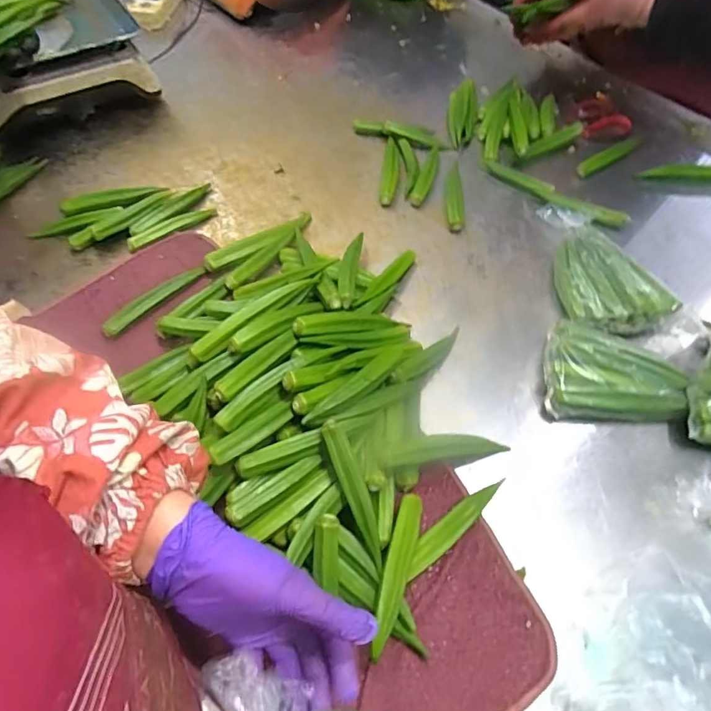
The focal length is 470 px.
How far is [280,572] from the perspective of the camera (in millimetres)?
282

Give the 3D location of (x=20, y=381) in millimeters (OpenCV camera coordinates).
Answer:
(-193, 16, 272)

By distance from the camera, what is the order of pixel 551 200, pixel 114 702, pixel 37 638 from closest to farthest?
pixel 37 638
pixel 114 702
pixel 551 200

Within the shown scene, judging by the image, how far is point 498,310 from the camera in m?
0.608

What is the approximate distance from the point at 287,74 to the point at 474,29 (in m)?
0.396

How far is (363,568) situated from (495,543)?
0.133 m

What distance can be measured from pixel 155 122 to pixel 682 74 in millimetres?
891

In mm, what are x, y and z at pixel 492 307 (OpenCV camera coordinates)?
(176, -61, 614)

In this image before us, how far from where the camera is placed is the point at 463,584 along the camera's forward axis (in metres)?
0.432

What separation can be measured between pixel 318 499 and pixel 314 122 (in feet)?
2.244

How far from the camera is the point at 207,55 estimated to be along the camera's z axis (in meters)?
0.923

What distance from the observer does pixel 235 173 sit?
74.5 centimetres

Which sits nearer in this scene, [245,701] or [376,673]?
[245,701]

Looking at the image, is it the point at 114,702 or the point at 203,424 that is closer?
the point at 114,702

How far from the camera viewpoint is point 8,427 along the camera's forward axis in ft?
0.878

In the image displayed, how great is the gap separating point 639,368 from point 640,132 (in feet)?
1.595

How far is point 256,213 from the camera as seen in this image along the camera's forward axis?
2.251 ft

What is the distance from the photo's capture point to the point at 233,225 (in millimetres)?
670

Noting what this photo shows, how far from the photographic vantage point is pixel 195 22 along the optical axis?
97.5cm

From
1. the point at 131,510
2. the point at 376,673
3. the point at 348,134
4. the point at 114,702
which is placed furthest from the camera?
the point at 348,134

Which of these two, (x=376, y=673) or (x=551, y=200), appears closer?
(x=376, y=673)

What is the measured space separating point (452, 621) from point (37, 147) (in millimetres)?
847

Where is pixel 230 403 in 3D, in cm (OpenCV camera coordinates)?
(-11.6, 4.5, 43.5)
